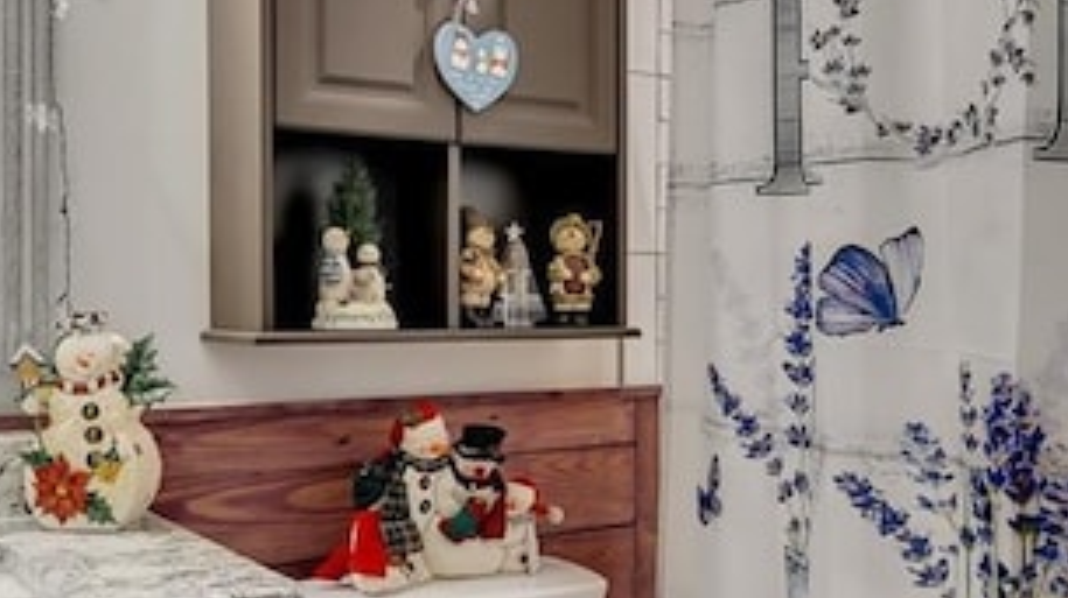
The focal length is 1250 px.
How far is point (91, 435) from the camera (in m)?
1.500
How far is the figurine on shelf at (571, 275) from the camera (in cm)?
195.1
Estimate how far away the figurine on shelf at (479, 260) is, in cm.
185.6
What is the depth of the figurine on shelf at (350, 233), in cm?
174.1
